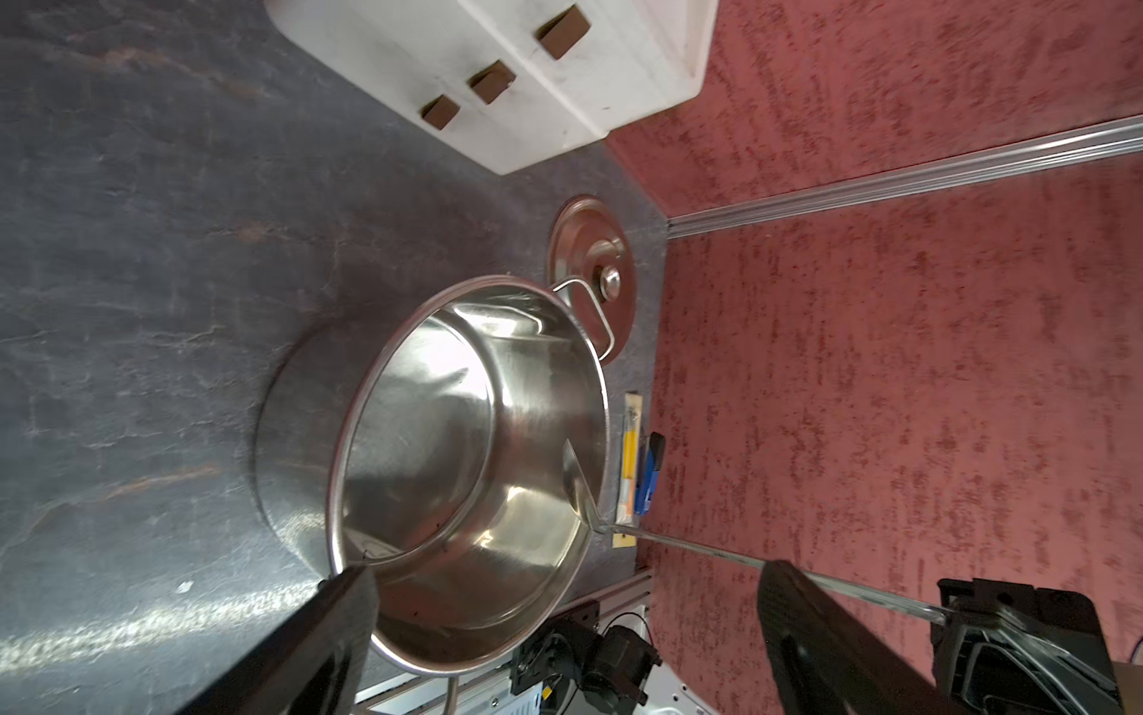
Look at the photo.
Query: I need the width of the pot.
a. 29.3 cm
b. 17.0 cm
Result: a
